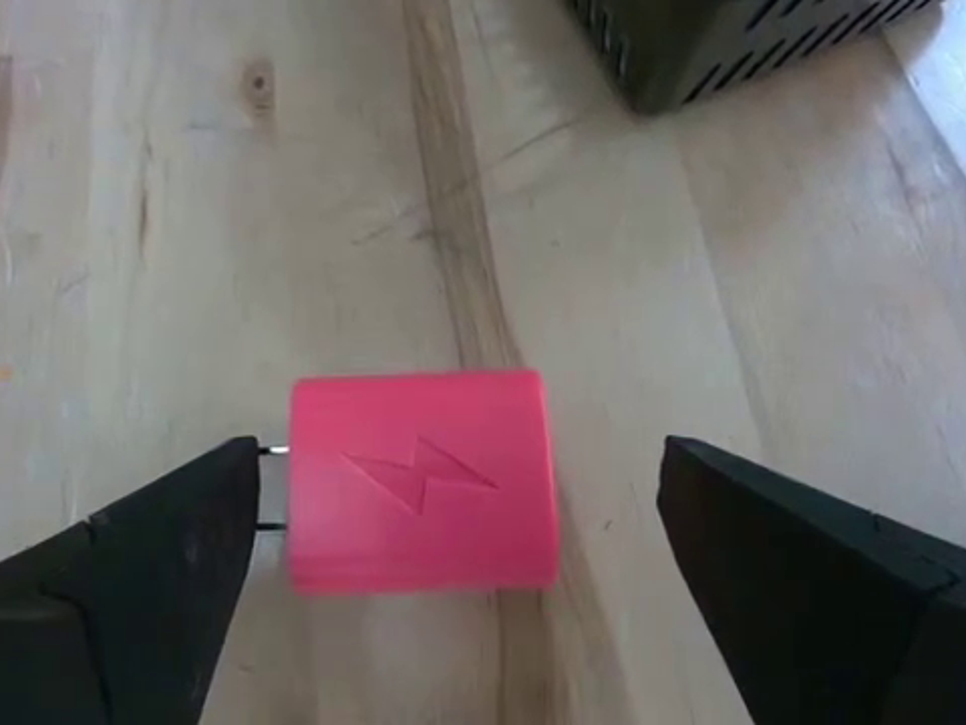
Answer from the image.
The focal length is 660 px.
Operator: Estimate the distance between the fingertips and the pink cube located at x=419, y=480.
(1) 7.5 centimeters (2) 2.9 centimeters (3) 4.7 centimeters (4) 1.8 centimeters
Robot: 4
